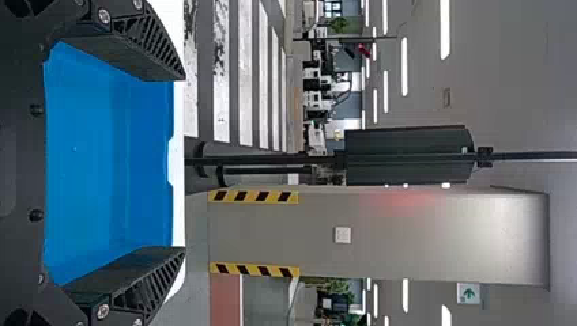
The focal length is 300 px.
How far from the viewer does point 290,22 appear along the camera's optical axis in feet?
21.942

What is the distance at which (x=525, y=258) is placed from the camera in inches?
87.91

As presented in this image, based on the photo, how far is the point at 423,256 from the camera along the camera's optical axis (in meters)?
2.338

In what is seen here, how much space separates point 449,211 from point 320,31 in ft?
26.404

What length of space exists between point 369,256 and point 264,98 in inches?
120.70

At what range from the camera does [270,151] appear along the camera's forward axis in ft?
16.945

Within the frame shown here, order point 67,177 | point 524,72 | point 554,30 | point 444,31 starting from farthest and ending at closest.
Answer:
point 444,31 → point 524,72 → point 554,30 → point 67,177

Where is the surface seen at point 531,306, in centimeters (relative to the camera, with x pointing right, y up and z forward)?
(194.1, -118.2, 239.1)

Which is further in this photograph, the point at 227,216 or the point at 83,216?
the point at 227,216

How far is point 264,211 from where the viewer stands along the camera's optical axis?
2.520 m

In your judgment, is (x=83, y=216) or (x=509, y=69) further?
(x=509, y=69)

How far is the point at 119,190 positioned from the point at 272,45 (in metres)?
5.251

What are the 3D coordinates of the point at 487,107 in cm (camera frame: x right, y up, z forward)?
(208.8, 57.8, 314.5)

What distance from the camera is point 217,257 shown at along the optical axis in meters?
2.570

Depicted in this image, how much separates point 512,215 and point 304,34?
6748mm

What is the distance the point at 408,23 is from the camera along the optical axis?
6358 millimetres

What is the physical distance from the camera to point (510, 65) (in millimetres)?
2730

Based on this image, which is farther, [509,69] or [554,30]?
[509,69]

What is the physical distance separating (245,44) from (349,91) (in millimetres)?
7198

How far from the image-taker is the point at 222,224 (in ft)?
8.423

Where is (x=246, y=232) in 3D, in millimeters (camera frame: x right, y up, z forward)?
(-396, -614, 2536)

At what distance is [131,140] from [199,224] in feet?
6.739

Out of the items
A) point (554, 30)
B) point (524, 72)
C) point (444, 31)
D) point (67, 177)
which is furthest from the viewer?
point (444, 31)
